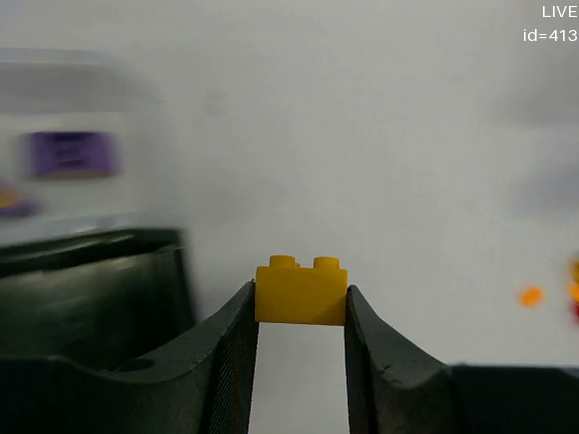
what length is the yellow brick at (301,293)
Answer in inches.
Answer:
1.2 inches
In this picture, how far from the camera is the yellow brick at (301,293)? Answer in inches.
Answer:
5.4 inches
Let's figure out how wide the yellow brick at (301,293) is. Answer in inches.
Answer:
0.8 inches
